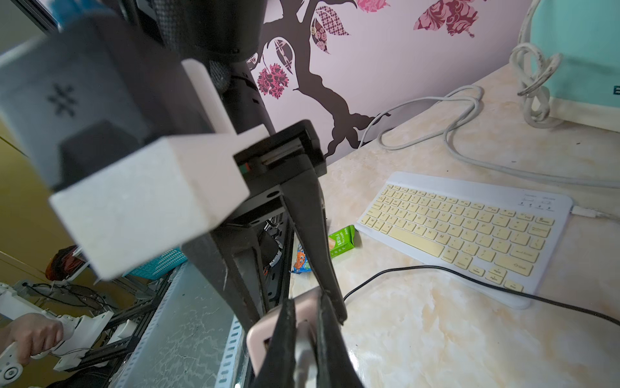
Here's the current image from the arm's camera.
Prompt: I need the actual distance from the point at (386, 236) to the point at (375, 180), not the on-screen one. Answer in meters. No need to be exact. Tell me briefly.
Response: Around 0.15 m.

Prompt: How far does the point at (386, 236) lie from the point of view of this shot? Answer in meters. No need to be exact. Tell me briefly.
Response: Maybe 0.37 m.

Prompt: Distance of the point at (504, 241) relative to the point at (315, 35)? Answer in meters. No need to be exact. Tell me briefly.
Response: Approximately 0.54 m.

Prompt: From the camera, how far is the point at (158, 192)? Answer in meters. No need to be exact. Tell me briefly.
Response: Its depth is about 0.04 m.

